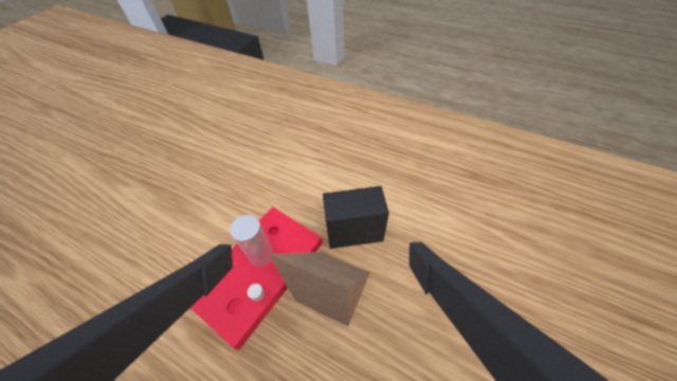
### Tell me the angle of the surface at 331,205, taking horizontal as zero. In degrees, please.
0°

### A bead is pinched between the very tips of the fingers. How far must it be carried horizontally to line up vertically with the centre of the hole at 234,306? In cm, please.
10 cm

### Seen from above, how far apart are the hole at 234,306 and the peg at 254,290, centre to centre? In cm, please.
2 cm

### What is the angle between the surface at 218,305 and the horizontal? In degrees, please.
0°

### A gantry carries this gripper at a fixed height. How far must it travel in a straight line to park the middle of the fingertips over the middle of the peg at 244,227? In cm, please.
10 cm

